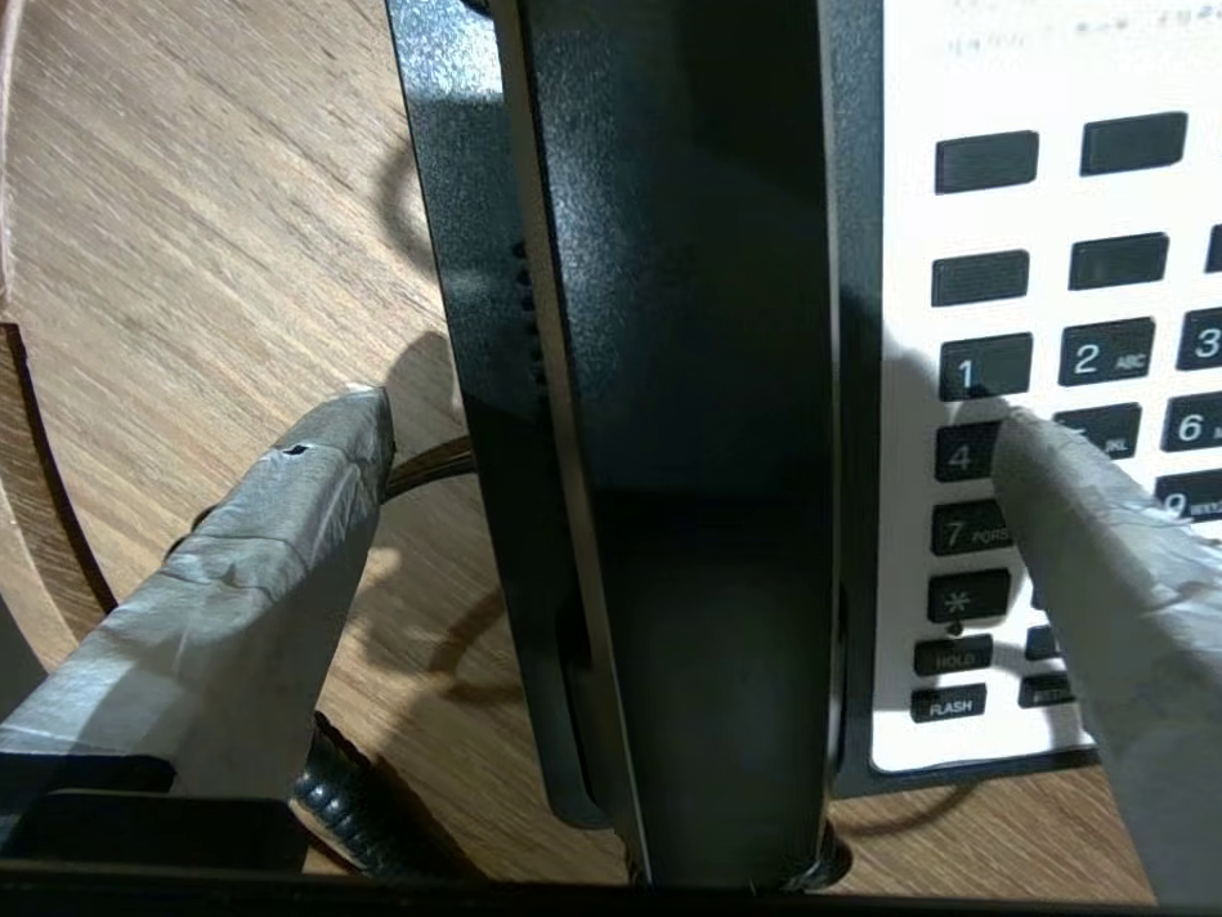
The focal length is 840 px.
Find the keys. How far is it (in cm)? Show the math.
Position in the image: (1091, 363)
Opposite edges: (1061, 358), (1151, 346)
Size in the image = sqrt((1151 - 1061)^2 + (358 - 346)^2) = 91 px
Actual size ≈ 1.5 cm
Distance = focal length * actual size / size in the image = 840 * 1.5 / 91 = 13.8 cm
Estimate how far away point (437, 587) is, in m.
0.195
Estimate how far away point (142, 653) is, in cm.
9.1
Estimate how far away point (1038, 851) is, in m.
0.230
